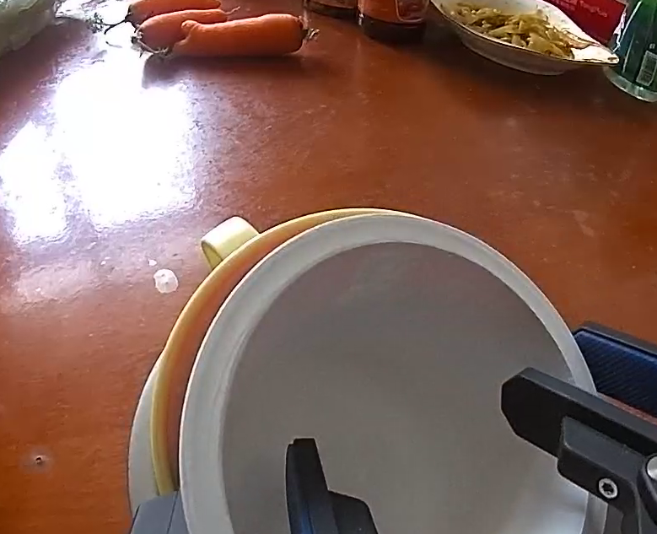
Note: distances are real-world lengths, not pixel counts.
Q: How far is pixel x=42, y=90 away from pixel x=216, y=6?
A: About 18.7 cm
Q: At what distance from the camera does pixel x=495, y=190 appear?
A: About 28.5 cm
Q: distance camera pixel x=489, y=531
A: About 12.6 cm
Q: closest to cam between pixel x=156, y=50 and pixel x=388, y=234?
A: Pixel x=388, y=234
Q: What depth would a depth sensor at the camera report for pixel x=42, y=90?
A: About 34.1 cm
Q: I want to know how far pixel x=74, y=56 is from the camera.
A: About 38.5 cm
